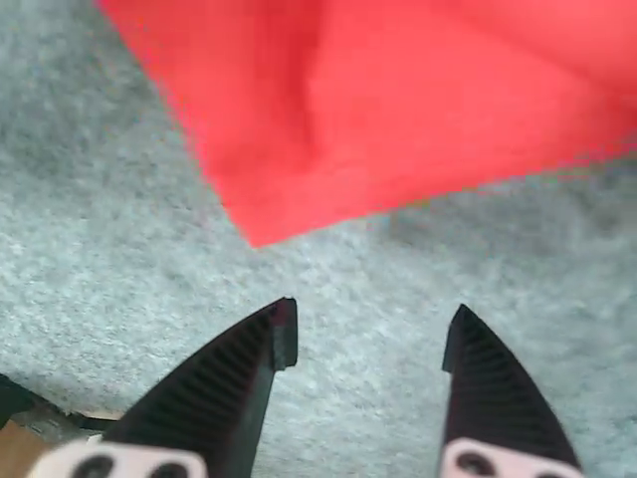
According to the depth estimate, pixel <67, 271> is 17.6 centimeters from the camera.
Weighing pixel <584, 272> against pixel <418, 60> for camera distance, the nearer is pixel <418, 60>.
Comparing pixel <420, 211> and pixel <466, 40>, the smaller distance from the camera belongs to pixel <466, 40>.
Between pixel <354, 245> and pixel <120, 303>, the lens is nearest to pixel <354, 245>.
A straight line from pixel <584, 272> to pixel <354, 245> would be 7.6 centimeters long.
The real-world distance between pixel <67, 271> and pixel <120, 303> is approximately 2.3 centimeters.
